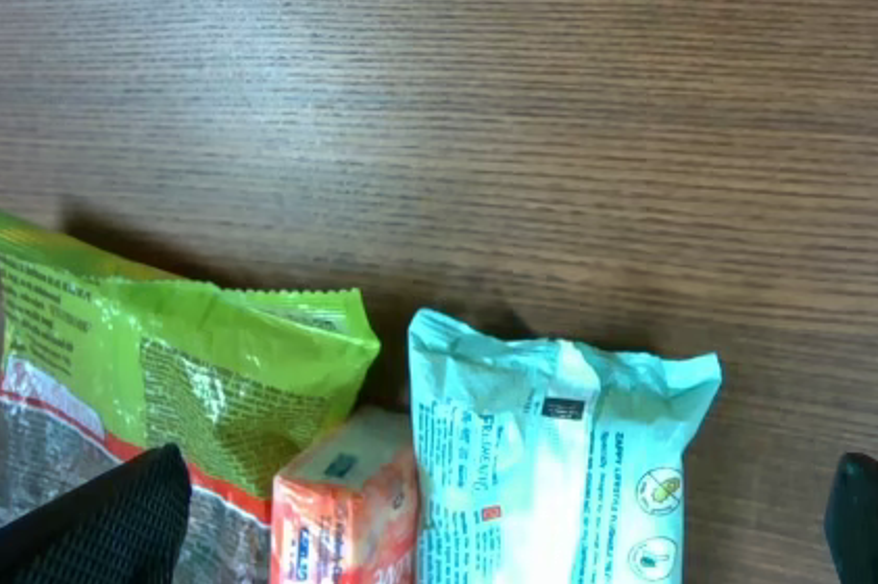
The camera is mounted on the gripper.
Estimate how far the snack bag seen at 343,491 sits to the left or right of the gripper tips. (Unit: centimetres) 3.9 left
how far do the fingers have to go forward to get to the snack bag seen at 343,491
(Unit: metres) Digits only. 0.049
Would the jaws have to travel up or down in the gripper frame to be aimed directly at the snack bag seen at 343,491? down
